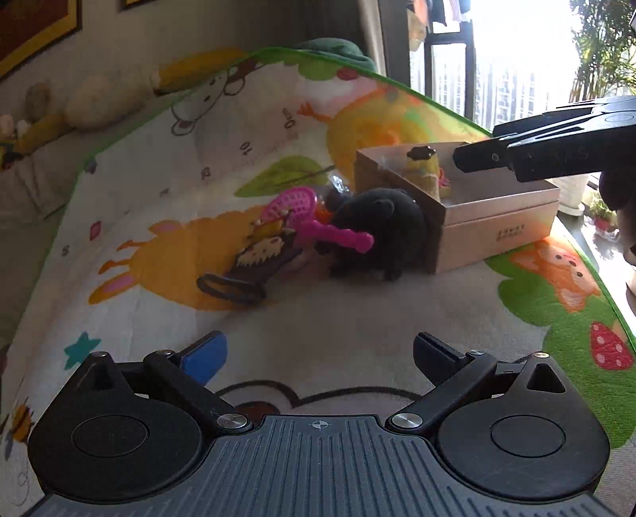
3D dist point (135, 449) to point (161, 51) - 140.5 cm
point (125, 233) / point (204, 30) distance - 109.4 cm
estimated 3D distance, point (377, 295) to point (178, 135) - 60.3 cm
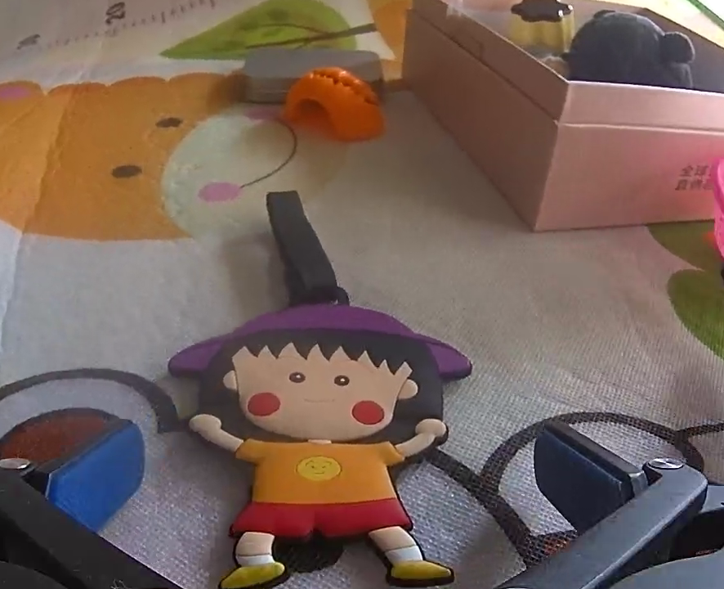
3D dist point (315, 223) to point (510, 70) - 11.0 cm
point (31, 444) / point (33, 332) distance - 5.0 cm
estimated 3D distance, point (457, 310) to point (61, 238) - 16.1 cm
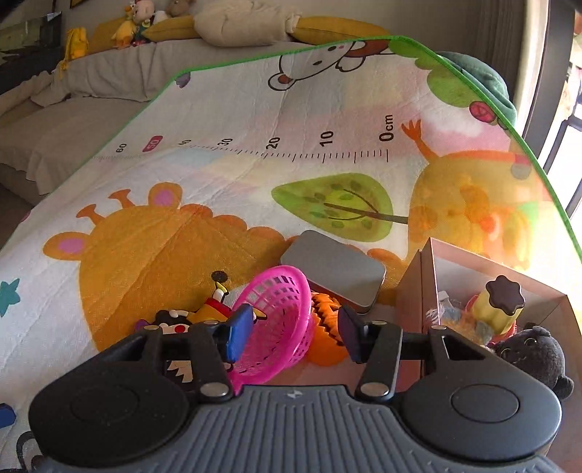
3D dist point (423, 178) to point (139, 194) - 35.9 cm
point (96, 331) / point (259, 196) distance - 23.9 cm
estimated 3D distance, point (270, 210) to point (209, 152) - 20.9 cm
